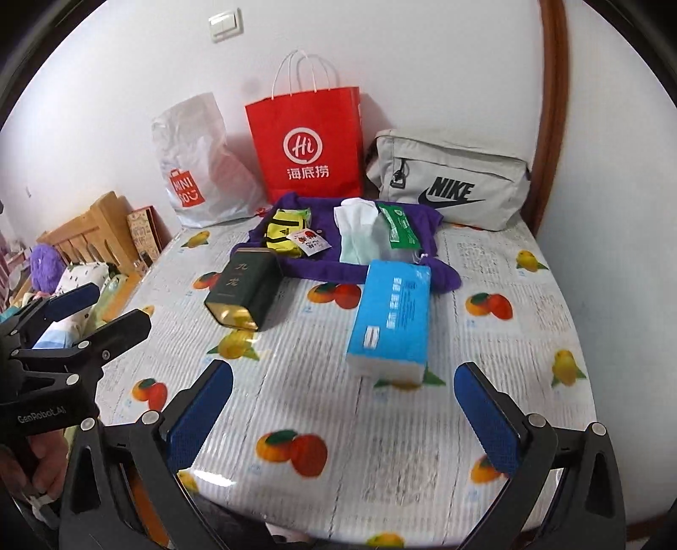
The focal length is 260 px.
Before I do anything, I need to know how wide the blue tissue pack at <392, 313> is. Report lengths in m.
0.087 metres

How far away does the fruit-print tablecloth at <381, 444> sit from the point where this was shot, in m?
0.249 metres

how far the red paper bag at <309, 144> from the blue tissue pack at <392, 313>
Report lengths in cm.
40.2 centimetres

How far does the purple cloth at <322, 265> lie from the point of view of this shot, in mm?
408 millimetres

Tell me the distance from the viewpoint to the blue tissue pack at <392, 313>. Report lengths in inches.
11.9 inches

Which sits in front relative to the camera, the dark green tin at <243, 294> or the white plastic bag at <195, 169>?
the dark green tin

